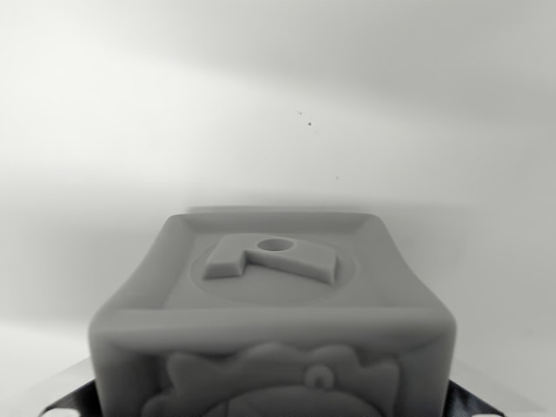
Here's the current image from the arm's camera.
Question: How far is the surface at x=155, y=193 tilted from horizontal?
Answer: 0 degrees

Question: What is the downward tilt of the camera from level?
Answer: 74 degrees

